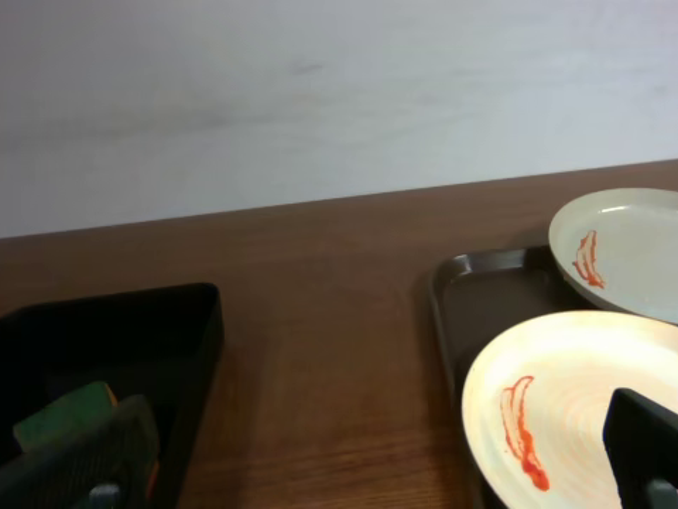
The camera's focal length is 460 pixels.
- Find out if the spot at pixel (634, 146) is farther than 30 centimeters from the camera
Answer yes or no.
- yes
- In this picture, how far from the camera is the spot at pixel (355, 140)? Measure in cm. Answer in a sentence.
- The distance between the lens and the spot at pixel (355, 140) is 58.5 centimeters.
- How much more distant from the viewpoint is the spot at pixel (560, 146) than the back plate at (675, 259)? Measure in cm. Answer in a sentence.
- The spot at pixel (560, 146) is farther from the camera than the back plate at (675, 259) by 20.3 centimeters.
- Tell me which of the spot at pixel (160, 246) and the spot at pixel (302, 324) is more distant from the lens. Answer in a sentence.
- Ranking the spot at pixel (160, 246) and the spot at pixel (302, 324) by depth, the farther comes out as the spot at pixel (160, 246).
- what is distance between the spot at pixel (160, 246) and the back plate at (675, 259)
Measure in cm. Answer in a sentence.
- The direct distance between the spot at pixel (160, 246) and the back plate at (675, 259) works out to 55.1 centimeters.
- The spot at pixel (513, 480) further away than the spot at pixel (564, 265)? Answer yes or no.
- no
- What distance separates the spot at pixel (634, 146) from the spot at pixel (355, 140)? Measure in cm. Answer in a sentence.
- The distance separating the spot at pixel (634, 146) and the spot at pixel (355, 140) is roughly 37.9 centimeters.
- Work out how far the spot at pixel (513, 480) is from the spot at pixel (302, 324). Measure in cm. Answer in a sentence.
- From the spot at pixel (513, 480) to the spot at pixel (302, 324) it is 21.2 centimeters.
